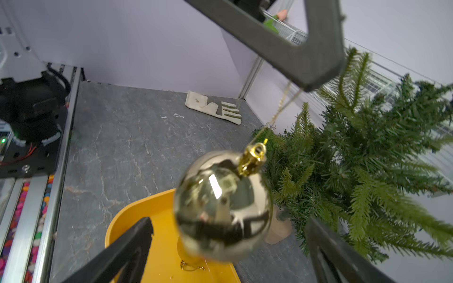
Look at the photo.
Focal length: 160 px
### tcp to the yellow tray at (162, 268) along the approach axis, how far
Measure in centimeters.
Something like 9.4 centimeters.

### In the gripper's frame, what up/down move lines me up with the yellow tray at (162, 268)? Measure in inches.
It's 9.3 inches down.

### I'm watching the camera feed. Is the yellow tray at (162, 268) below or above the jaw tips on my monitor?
The yellow tray at (162, 268) appears below the jaw tips in the image.

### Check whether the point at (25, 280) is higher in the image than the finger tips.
No.

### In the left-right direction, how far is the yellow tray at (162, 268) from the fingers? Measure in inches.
Close to 4.7 inches left.

